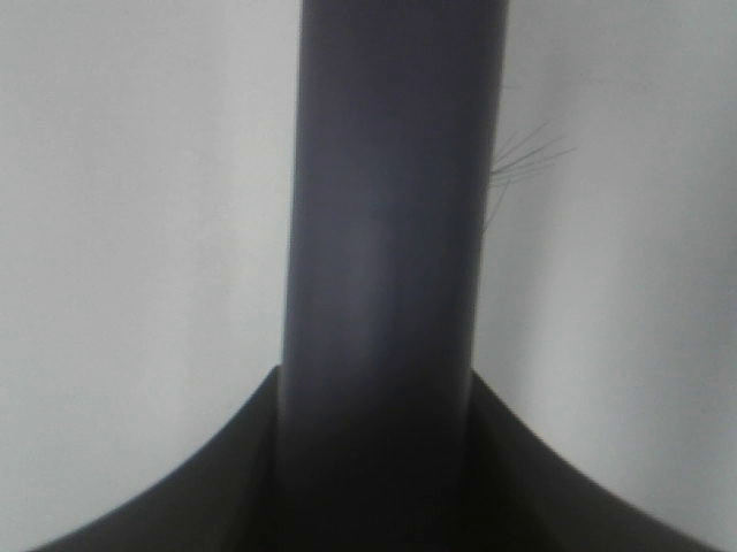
How far is pixel (x=466, y=478) from where the picture was taken in inches?

3.7 inches

Of the two, pixel (x=366, y=47) and pixel (x=728, y=28), which is closest to the camera?

Pixel (x=366, y=47)

Estimate depth: pixel (x=144, y=466). [inches]

10.9 inches

